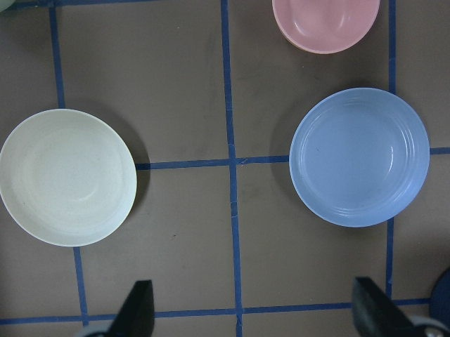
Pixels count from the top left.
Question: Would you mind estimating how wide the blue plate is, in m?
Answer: approx. 0.201m

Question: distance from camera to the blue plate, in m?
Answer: approx. 0.485m

